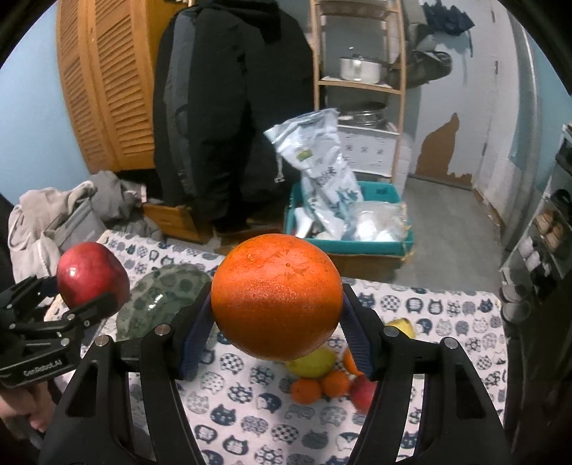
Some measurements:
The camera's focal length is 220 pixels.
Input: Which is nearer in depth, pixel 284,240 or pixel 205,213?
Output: Pretty sure it's pixel 284,240.
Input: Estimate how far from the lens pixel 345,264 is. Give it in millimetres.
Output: The depth is 581 mm.
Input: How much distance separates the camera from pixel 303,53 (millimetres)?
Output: I'd say 614 mm.
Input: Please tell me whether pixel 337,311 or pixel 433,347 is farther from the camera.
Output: Pixel 337,311 is farther.
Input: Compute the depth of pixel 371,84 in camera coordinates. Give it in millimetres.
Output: Its depth is about 540 mm.
